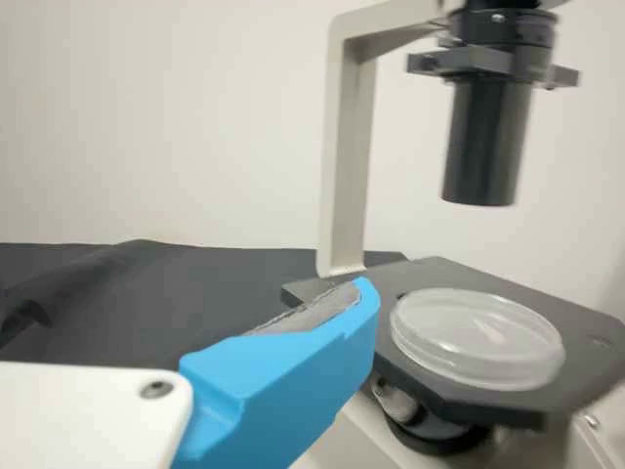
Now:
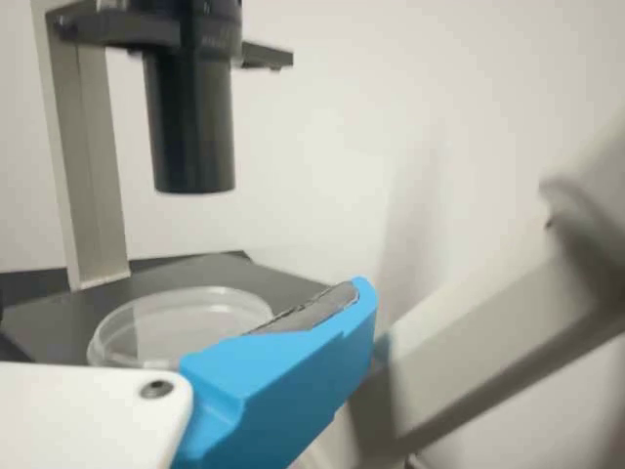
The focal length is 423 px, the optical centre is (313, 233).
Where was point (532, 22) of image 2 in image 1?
out of view
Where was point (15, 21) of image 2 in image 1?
[236, 38]
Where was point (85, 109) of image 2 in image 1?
[354, 123]
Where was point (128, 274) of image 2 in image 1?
[364, 267]
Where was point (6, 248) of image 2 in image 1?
[206, 229]
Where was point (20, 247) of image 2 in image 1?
[216, 230]
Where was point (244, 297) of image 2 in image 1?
[511, 302]
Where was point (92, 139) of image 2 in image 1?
[355, 147]
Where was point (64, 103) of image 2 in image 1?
[342, 117]
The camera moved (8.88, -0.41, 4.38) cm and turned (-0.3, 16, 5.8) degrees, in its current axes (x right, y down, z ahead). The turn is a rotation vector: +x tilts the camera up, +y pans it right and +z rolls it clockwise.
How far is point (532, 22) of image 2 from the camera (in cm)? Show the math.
In image 1: out of view, so can't triangulate
Estimated depth ~ 30.1 cm
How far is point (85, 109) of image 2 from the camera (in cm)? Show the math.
In image 1: (354, 123)
Lens distortion: small
Corrected for the turn = (354, 123) rotated by (0.3, -16, -5.8) degrees = (223, 121)
Parallax in x = 223 - 85 = 138 px
Pixels from centre = 223 - 313 = -90 px
Depth = (focal length * move right - pixels from centre * move ahead) / parallax = (423 * 8.88 - (-90) * 4.38) / 138 = (3756.24 - (-394.2)) / 138 = 4150.44 / 138 = 30.1 cm
